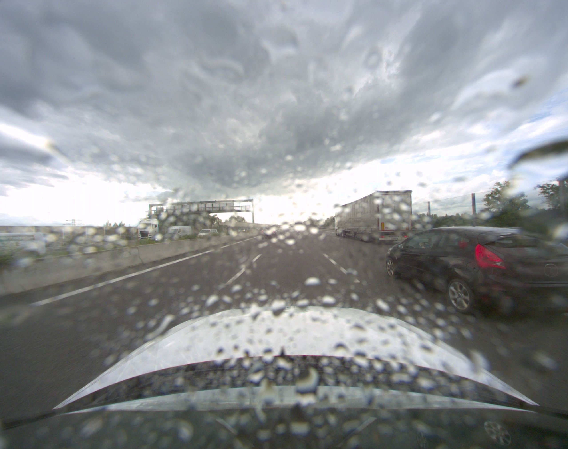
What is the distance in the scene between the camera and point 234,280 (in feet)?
20.2

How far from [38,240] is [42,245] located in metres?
0.43

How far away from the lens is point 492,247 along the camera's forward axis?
10.2ft

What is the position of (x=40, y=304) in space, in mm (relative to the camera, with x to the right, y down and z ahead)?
(-5069, 1642, 4612)

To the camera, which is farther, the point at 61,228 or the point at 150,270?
the point at 61,228

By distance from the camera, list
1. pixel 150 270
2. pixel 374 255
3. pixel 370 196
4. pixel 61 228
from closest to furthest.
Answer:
pixel 150 270 → pixel 374 255 → pixel 370 196 → pixel 61 228

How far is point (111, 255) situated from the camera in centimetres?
813

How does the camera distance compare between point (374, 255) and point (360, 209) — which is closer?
point (374, 255)

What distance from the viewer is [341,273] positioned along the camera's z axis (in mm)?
6826

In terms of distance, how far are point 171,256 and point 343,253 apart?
9.23 meters

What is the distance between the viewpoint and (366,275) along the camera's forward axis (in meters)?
6.40

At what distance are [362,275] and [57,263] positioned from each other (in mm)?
8845

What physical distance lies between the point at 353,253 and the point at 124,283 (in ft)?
31.7

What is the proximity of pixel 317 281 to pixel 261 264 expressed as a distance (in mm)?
3445

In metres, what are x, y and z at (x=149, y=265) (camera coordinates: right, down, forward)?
(-5.66, 1.72, 9.26)

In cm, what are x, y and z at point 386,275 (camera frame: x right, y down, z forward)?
(304, 149, 633)

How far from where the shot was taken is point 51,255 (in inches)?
249

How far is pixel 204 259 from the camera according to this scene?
1056cm

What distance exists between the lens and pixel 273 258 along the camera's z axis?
10177 mm

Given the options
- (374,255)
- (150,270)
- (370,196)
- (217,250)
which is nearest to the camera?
(150,270)

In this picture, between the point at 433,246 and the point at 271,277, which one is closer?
the point at 433,246

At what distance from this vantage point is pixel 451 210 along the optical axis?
20.7 meters

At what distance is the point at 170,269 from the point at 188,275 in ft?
5.46
